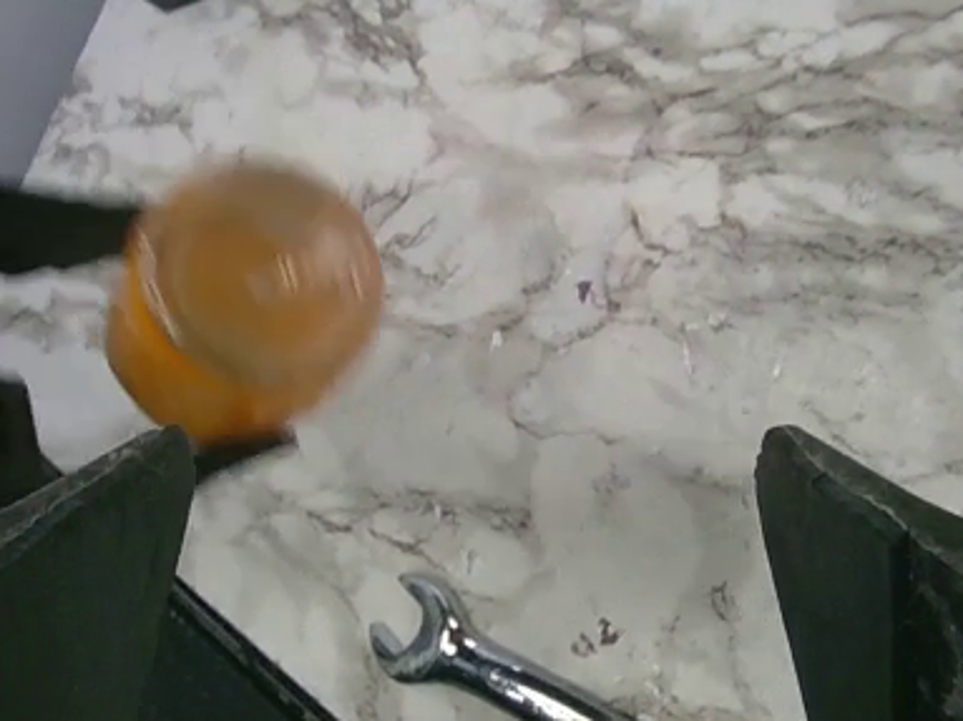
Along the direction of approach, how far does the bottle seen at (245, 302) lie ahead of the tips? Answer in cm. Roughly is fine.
8
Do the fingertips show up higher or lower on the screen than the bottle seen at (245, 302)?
lower
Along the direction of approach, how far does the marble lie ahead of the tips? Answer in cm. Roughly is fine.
17
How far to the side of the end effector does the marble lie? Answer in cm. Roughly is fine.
right: 15
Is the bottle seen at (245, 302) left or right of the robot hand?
left
